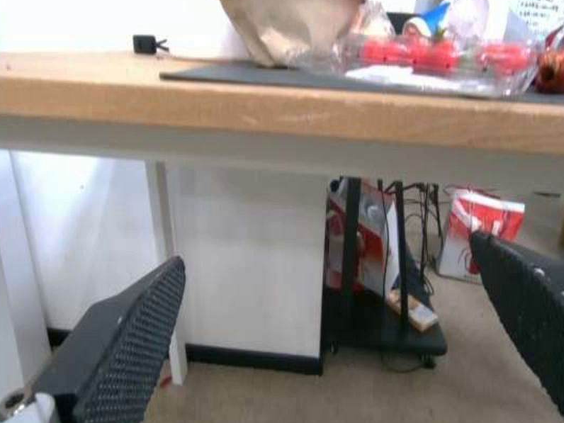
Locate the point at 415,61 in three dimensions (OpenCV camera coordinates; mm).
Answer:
(137, -114, 350)

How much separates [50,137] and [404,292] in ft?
3.53

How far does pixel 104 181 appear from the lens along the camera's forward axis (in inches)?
40.31

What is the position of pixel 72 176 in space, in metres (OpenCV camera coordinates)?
(-0.610, -0.077, 1.031)

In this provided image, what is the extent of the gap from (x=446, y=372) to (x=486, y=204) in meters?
0.65

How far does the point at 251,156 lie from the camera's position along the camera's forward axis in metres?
0.27

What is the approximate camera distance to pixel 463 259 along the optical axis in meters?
1.55

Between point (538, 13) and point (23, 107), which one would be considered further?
point (538, 13)

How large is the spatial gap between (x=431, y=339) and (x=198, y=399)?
0.77m

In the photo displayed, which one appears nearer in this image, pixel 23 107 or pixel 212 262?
pixel 23 107

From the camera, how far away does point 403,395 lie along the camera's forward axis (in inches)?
41.32

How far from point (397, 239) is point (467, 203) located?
596mm

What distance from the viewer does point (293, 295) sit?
3.449 ft

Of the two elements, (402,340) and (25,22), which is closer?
(25,22)

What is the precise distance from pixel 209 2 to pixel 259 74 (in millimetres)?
209

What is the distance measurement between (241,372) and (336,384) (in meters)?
0.31

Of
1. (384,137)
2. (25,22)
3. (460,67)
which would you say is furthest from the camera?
(25,22)

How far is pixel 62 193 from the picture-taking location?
41.30 inches

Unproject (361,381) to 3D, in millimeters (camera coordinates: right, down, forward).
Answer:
(257, 413, 1095)

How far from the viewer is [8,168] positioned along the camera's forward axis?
39.31 inches

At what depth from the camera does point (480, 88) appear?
25.6cm

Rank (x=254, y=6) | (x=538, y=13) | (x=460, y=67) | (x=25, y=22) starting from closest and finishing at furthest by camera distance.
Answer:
1. (x=460, y=67)
2. (x=254, y=6)
3. (x=25, y=22)
4. (x=538, y=13)

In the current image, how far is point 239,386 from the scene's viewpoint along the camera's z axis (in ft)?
3.53
